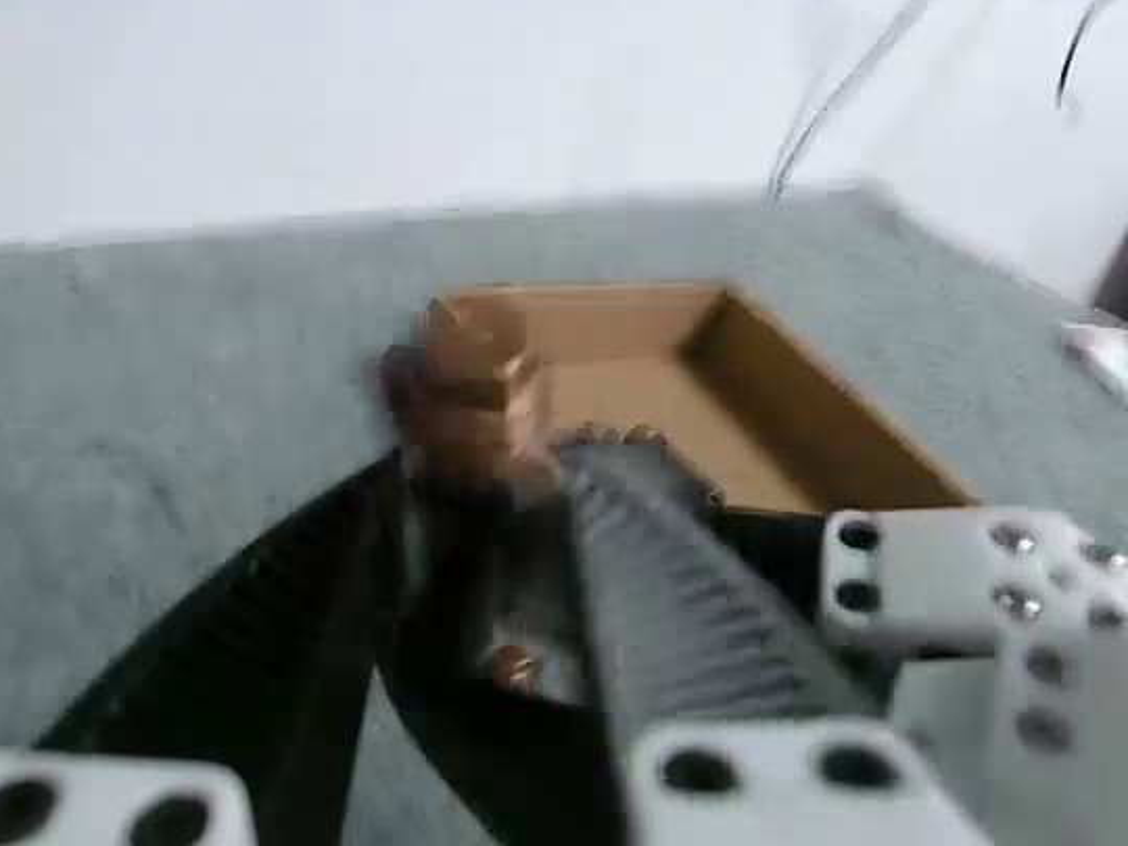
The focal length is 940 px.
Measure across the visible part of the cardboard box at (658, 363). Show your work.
True size ≈ 20.0 cm
Edge pixels: (480, 286), (974, 501)
Size in pixels = sqrt((974 - 480)^2 + (501 - 286)^2) = 539 px
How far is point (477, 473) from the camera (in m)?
0.121
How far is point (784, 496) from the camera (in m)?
0.374
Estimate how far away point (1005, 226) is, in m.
0.957
